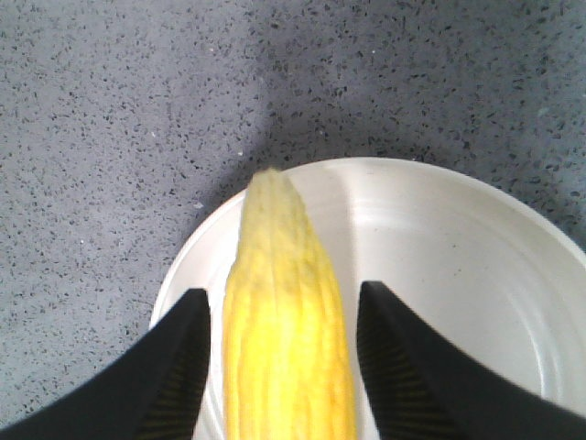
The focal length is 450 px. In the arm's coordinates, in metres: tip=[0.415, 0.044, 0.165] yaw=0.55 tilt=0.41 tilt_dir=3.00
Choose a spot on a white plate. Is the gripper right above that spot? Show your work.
White plate: pixel (487, 270)
Going straight down, the gripper lands at: (291, 303)
Gap right in the image ≈ 0.058 m
Gap up in the image ≈ -0.001 m
Image right, in the arm's axes = (cos(yaw), sin(yaw)) = (cos(0.55), sin(0.55)) = (0.853, 0.523)
Image up, in the arm's axes = (-sin(yaw), cos(yaw)) = (-0.523, 0.853)
Move = gap right · image right + gap up · image up = 0.058 · (0.853, 0.523) + (-0.001) · (-0.523, 0.853) = (0.050, 0.029) m
Target = tip + move = (0.415, 0.044) + (0.050, 0.029) = (0.465, 0.073) m
Distance to move = √(0.050² + 0.029²) = 0.058 m
Lined up (within 0.02 m)? 0.058 ≥ 0.02, so no
